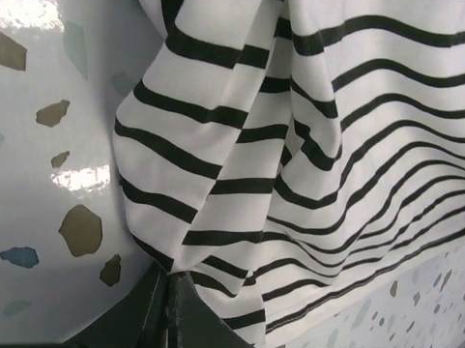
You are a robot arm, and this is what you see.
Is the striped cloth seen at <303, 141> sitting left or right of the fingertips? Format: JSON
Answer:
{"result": "right"}
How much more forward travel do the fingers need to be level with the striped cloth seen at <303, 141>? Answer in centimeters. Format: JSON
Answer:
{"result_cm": 4.1}
